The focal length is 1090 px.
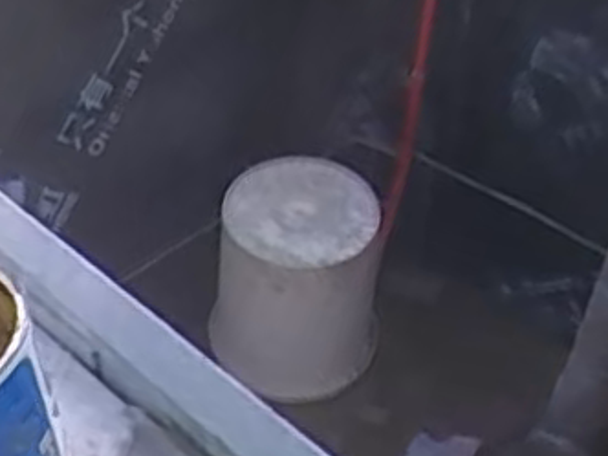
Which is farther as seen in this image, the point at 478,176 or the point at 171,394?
the point at 478,176

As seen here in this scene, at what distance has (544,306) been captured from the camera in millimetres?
2226

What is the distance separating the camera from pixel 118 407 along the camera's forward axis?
638 millimetres

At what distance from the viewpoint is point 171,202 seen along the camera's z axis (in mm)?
1924

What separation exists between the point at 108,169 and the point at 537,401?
83.5cm

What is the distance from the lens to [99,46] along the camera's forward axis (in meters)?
1.619

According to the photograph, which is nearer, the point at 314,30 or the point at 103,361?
the point at 103,361

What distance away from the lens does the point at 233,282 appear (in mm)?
1920

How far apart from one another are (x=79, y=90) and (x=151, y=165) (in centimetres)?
30.7

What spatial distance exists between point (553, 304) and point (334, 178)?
1.726 ft

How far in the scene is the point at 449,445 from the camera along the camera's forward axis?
1982 mm

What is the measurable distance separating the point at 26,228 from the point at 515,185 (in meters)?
1.559

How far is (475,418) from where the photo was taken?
1.963 m

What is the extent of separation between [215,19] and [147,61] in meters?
0.126

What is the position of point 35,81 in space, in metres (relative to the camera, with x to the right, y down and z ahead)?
(-0.392, -0.214, 1.560)

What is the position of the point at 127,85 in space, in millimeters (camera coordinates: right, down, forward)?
(-280, -226, 1705)

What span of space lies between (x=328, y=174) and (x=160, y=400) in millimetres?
1412

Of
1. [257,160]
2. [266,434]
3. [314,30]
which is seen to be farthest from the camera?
[257,160]

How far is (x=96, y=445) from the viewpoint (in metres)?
0.608

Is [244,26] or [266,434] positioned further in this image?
[244,26]

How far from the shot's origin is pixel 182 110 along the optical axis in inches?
72.37

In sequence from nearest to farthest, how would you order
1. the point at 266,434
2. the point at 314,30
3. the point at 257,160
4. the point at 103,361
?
the point at 266,434, the point at 103,361, the point at 314,30, the point at 257,160

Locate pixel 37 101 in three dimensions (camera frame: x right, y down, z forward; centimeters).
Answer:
(-39.4, -18.7, 158.1)
